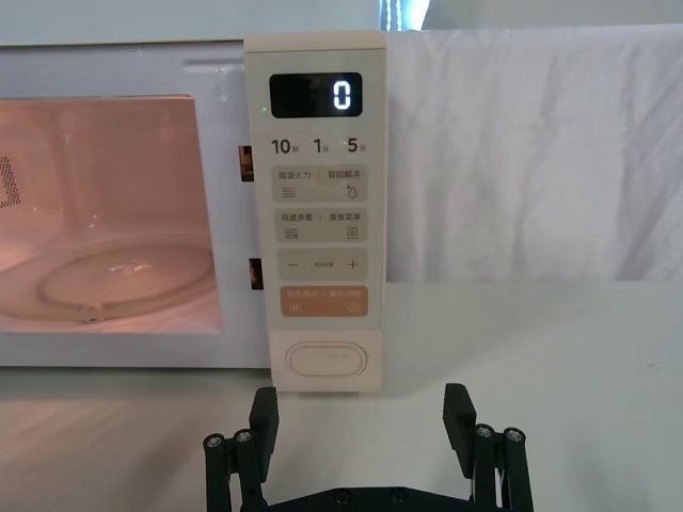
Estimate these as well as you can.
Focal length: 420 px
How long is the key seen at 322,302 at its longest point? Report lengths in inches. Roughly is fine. 2 inches
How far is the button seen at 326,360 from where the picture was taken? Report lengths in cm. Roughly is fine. 30 centimeters
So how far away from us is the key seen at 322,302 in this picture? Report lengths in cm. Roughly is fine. 28 centimeters
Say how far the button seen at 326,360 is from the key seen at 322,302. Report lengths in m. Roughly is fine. 0.05 meters
